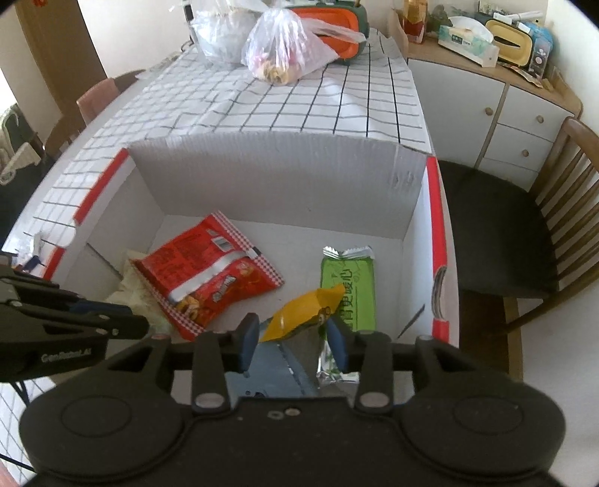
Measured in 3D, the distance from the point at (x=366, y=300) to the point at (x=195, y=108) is 45 centimeters.
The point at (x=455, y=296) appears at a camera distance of 23 centimeters.
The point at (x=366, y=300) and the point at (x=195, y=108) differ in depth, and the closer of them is the point at (x=366, y=300).
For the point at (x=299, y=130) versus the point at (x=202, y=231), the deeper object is the point at (x=299, y=130).
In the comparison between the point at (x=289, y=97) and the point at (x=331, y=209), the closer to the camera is the point at (x=331, y=209).
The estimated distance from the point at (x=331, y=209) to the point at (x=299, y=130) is 19 centimeters.
